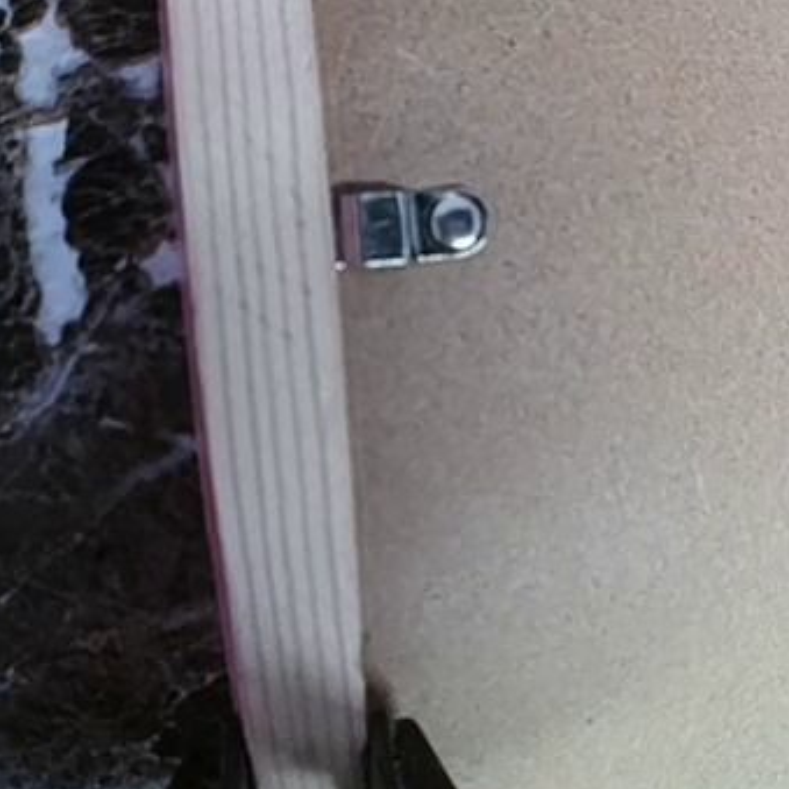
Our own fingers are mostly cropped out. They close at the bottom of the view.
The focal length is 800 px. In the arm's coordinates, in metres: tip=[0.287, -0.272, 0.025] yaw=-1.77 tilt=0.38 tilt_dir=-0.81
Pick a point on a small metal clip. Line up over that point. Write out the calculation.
Small metal clip: pixel (392, 229)
Going straight down, the gripper lands at: (298, 725)
Error right in the image ≈ 0.011 m
Error up in the image ≈ 0.066 m
Image right, in the arm's axes = (cos(yaw), sin(yaw)) = (cos(-1.77), sin(-1.77)) = (-0.198, -0.980)
Image up, in the arm's axes = (-sin(yaw), cos(yaw)) = (0.980, -0.198)
Move = error right × image right + error up × image up = 0.011 × (-0.198, -0.980) + 0.066 × (0.980, -0.198) = (0.063, -0.024) m
New position = tip + move = (0.287, -0.272) + (0.063, -0.024) = (0.350, -0.296) m
Distance to move = √(0.063² + (-0.024)²) = 0.067 m
Lined up already (within 0.02 m)? 0.067 ≥ 0.02, so no
